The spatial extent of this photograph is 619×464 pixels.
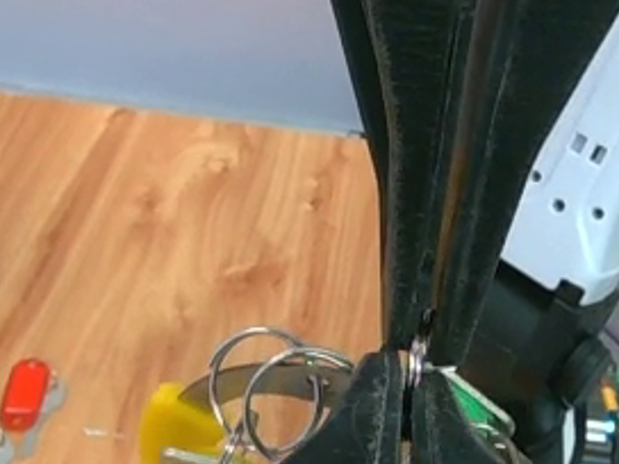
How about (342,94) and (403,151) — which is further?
(342,94)

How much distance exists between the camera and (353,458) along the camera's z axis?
3.83 inches

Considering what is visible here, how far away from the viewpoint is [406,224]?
12.8cm

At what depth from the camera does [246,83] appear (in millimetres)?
781

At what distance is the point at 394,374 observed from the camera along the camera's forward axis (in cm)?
13.2

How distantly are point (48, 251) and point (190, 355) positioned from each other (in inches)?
5.35

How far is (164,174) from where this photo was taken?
0.687 metres

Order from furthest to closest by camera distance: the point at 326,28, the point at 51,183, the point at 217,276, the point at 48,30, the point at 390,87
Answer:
the point at 48,30, the point at 326,28, the point at 51,183, the point at 217,276, the point at 390,87

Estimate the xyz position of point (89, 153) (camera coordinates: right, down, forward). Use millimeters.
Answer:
(-165, -59, 703)

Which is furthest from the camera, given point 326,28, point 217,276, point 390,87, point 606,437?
point 326,28

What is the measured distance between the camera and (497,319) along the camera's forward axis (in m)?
0.426

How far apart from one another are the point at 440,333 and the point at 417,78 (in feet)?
0.139

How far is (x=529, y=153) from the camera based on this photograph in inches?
4.71

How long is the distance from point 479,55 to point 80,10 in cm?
69.4

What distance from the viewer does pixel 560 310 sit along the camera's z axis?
0.408 metres

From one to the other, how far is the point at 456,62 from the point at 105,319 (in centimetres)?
50.6

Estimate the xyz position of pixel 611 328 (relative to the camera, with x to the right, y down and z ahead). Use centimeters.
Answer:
(20.7, 6.6, 58.9)

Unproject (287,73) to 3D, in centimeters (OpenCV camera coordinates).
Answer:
(-1.7, -13.3, 76.8)

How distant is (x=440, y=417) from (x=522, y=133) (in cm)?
3.9

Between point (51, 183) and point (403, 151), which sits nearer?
point (403, 151)

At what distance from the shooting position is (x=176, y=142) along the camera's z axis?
2.338 feet

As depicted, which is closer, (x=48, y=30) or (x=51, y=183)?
(x=51, y=183)
